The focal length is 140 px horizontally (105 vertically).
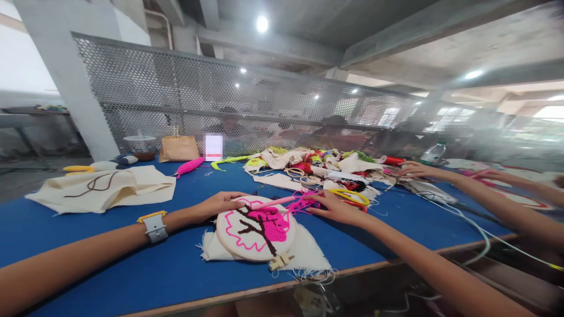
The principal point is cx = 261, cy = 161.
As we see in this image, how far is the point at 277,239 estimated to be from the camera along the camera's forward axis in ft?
0.82

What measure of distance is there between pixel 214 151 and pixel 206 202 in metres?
0.41

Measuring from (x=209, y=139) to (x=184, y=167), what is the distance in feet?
0.72

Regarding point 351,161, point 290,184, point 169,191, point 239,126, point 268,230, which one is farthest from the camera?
point 239,126

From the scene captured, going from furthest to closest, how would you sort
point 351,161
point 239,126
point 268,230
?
point 239,126 → point 351,161 → point 268,230

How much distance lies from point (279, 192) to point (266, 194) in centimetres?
4.6

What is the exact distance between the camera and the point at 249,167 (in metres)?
0.59

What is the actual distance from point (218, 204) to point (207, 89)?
4.04 m

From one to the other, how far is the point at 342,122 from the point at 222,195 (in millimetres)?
1750

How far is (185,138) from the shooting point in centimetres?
59.4

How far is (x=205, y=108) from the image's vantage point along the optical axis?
3.81m

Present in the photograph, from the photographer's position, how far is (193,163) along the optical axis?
526mm

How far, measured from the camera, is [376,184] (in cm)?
58.7

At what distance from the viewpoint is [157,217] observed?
9.19 inches

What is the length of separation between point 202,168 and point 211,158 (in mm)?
96

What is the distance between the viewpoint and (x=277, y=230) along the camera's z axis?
26.8 centimetres

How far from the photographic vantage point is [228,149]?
2.454ft

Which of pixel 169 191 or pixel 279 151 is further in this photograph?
pixel 279 151

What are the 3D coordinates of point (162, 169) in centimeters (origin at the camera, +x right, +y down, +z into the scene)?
(-39.1, 4.3, 55.0)

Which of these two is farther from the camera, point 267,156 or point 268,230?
point 267,156

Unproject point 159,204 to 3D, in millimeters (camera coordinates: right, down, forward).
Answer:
(-244, 139, 333)

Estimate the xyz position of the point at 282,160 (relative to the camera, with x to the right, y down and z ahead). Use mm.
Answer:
(89, -2, 601)

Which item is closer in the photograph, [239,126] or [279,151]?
[279,151]
